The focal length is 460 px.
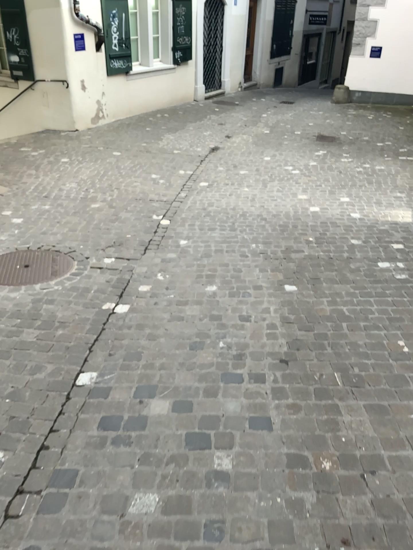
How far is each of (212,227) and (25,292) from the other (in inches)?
75.6

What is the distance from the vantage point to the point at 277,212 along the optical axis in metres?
4.85

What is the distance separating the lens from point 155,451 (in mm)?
1905

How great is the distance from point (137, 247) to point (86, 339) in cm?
150

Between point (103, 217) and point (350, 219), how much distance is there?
8.29 feet

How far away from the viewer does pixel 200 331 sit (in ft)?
9.22

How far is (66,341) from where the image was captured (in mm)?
2678

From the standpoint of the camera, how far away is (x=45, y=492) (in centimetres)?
173

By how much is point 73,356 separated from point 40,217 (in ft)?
8.56

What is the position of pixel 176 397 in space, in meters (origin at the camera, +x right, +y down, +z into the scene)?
(-0.14, 0.62, 2.23)

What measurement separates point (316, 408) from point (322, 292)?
1.26 metres

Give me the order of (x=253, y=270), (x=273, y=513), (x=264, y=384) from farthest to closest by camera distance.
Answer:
(x=253, y=270) → (x=264, y=384) → (x=273, y=513)

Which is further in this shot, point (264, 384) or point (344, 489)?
point (264, 384)

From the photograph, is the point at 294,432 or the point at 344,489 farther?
the point at 294,432

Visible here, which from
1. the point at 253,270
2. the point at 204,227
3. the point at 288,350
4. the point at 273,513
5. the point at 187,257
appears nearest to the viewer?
the point at 273,513

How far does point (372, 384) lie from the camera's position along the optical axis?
7.50 feet

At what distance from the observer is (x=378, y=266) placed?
3621 millimetres

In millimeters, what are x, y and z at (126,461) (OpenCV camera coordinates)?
(-317, 778, 1855)

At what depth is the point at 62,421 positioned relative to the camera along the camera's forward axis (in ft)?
6.82

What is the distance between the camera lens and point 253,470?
1.80 m

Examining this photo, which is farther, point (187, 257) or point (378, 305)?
point (187, 257)

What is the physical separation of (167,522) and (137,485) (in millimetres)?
201

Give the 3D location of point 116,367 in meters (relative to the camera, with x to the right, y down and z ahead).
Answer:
(-0.48, 0.53, 2.47)
